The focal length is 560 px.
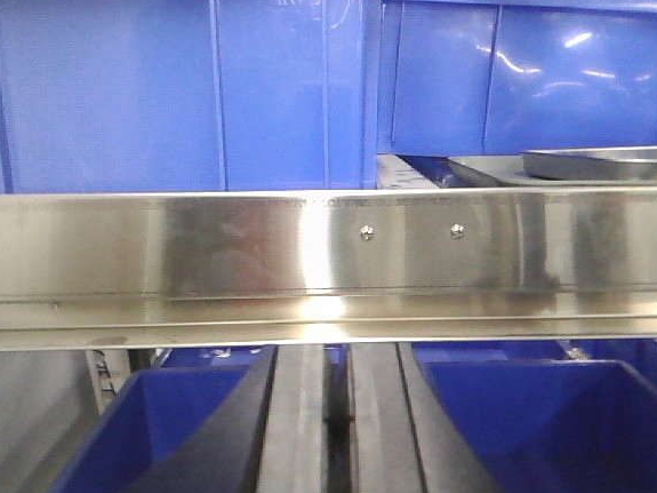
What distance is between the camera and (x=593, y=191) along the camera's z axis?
1.140 ft

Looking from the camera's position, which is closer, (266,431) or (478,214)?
(266,431)

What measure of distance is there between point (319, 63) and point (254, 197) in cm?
9.8

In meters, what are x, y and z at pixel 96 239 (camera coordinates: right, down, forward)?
(-0.139, -0.004, 0.341)

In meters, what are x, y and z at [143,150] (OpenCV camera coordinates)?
(-0.122, -0.063, 0.370)

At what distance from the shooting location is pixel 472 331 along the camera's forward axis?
35.7cm

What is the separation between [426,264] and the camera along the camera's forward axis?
354 mm

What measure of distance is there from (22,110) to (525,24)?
475 mm

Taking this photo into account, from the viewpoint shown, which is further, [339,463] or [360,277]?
[360,277]

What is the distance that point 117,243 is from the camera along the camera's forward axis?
1.120 ft

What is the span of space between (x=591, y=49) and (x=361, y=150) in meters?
0.36

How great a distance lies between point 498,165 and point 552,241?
6.62 inches

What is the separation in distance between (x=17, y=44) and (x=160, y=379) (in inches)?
25.35

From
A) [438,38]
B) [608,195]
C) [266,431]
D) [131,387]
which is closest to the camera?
[266,431]

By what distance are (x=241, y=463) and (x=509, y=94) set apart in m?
0.59

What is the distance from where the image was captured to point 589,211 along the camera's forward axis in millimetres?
350

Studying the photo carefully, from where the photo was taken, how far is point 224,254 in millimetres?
345

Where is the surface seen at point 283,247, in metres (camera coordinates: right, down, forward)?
(-0.028, 0.001, 0.347)

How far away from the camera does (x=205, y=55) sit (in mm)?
350

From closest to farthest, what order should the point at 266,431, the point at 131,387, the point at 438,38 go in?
the point at 266,431
the point at 438,38
the point at 131,387

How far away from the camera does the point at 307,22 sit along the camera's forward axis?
34.5cm

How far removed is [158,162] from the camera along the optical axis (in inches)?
14.69

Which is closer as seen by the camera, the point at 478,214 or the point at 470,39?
the point at 478,214
